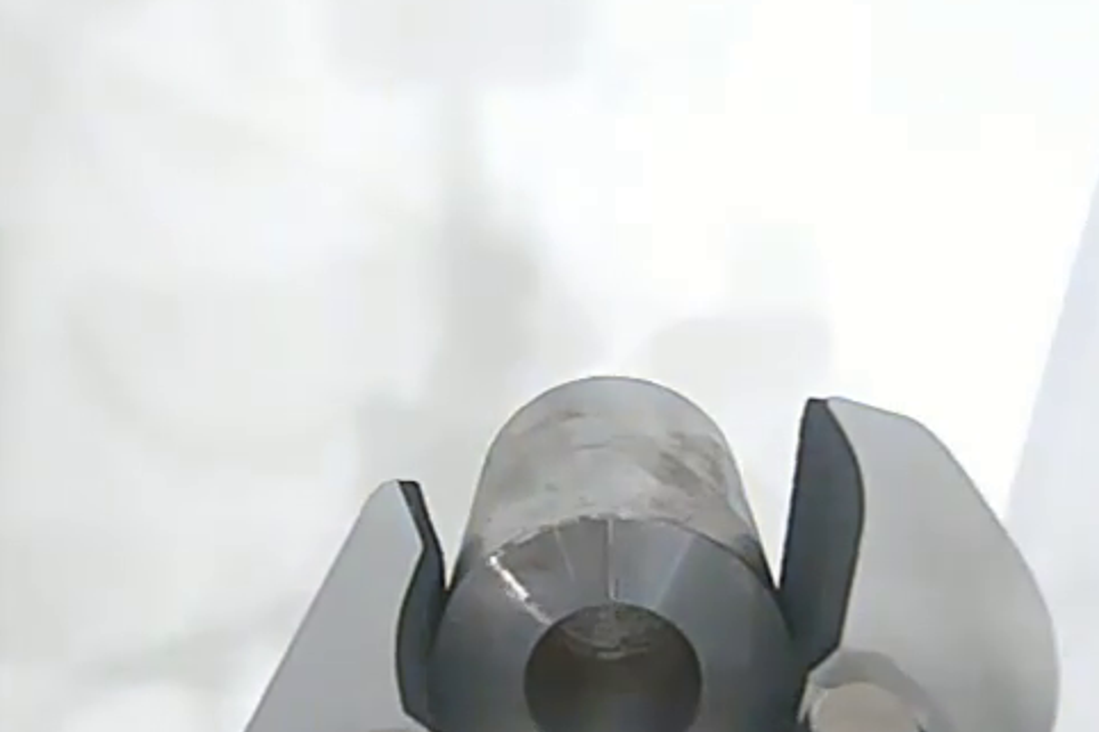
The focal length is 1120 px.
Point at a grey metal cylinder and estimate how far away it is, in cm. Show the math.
Location: (607, 598)
Edges: (454, 564), (793, 655)
Span in pixels = sqrt((793 - 454)^2 + (655 - 564)^2) = 351 px
True span: about 3.1 cm
Distance = focal length * true span / span in pixels = 1120 * 3.1 / 351 = 9.9 cm
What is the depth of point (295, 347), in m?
0.203
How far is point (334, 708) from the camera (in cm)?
9.3
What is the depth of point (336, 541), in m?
0.211
